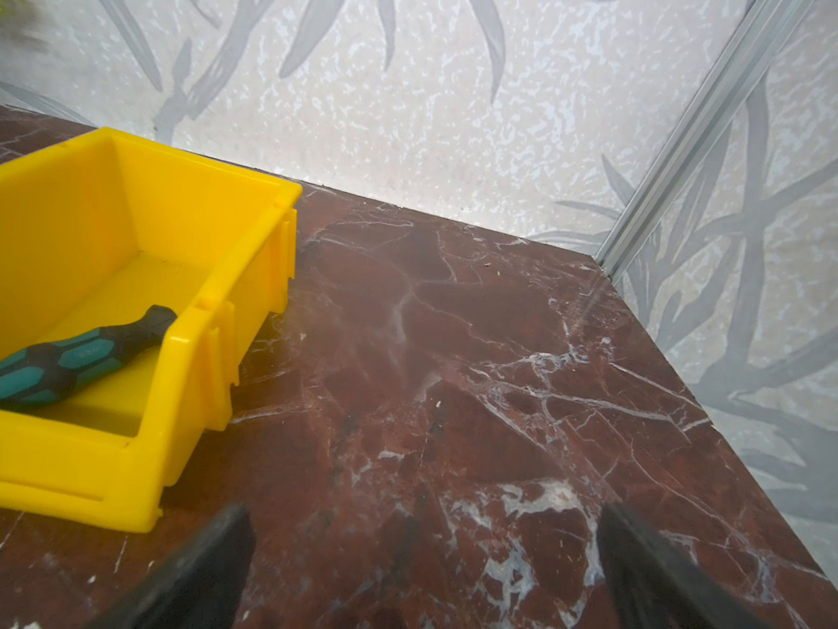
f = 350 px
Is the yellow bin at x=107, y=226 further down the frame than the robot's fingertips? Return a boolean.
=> False
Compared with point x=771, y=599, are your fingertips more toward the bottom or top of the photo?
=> Top
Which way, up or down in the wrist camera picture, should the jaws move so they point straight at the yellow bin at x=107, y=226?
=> up
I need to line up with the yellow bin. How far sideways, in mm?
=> left: 199
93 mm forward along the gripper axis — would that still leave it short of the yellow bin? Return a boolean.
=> True
